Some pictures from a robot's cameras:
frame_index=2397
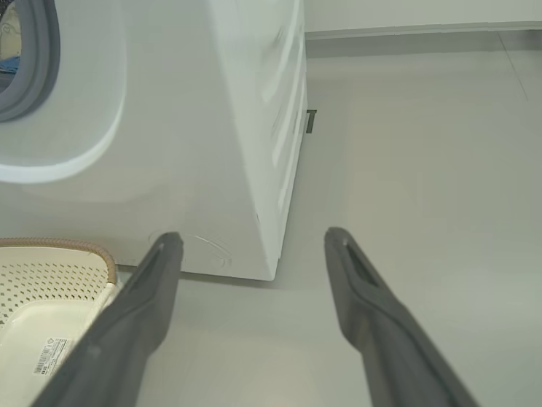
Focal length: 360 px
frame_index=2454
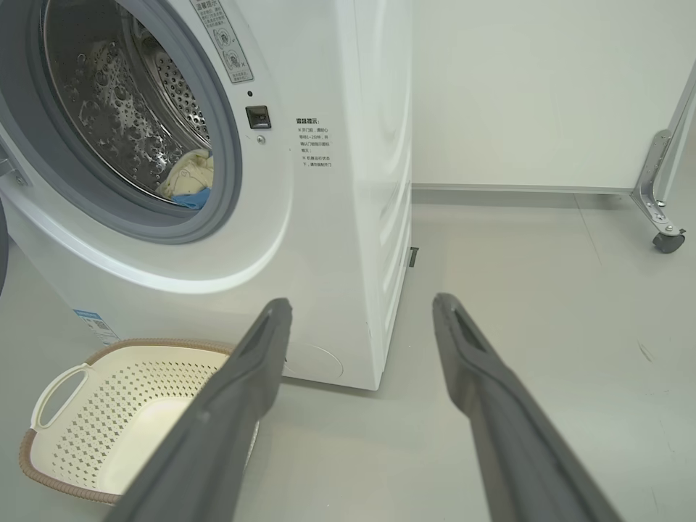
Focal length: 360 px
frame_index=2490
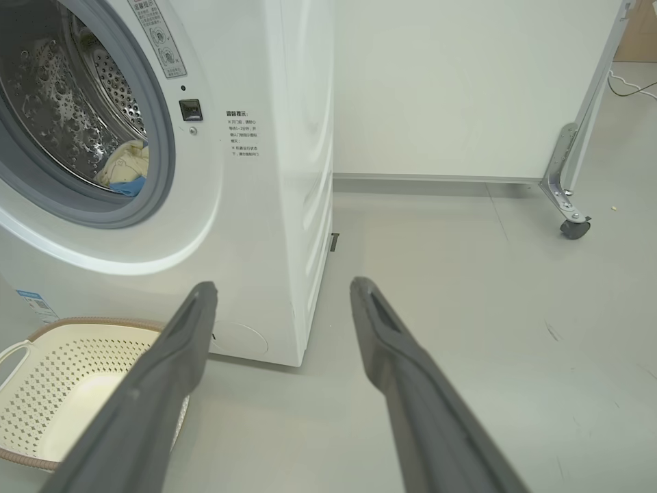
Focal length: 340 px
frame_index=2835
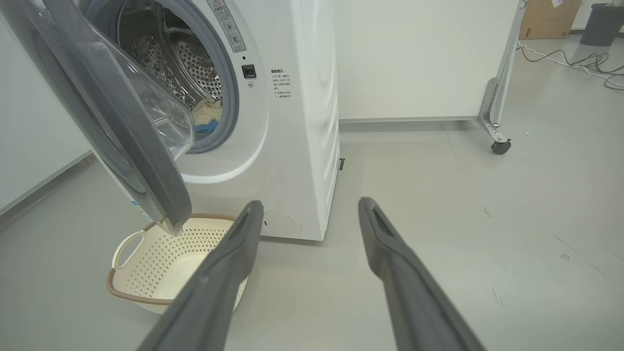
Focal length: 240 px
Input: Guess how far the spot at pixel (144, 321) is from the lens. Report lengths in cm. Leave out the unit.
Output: 55.5
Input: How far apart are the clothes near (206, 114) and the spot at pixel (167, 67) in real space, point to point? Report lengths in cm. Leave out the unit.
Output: 25.1
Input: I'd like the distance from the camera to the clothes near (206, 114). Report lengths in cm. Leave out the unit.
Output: 58.0
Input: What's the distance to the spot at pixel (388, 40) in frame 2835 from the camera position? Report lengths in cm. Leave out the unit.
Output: 84.4
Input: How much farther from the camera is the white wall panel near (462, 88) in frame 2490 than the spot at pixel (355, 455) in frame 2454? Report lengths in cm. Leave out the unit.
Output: 31.9
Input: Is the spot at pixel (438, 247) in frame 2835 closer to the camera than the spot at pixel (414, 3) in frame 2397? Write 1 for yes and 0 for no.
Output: 1
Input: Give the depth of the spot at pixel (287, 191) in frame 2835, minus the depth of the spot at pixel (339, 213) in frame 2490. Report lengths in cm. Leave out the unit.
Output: -45.5
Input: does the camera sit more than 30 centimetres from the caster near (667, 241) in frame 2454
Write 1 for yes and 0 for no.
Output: 1
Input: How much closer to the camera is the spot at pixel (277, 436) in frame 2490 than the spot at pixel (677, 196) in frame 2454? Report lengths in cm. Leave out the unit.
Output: 42.2
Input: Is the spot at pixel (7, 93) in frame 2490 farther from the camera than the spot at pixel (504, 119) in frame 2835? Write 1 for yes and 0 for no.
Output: 0
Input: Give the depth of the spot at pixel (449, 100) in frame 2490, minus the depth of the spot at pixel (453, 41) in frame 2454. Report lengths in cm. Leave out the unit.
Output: 11.4
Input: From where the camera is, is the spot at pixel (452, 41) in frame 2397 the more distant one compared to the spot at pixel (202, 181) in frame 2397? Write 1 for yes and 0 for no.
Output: 1
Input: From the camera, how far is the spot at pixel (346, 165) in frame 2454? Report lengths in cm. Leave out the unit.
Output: 33.0
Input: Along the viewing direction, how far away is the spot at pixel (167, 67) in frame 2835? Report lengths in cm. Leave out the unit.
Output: 68.4
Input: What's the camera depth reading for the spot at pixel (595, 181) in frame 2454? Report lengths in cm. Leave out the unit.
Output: 88.5
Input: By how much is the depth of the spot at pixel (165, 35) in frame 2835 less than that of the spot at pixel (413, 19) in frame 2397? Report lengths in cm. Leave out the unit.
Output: 12.2
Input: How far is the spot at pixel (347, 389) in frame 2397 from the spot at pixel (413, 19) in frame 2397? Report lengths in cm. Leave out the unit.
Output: 75.3
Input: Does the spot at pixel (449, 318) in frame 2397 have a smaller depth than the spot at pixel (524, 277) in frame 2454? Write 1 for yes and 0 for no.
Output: 1
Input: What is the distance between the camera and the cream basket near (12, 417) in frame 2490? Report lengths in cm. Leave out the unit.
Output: 44.8
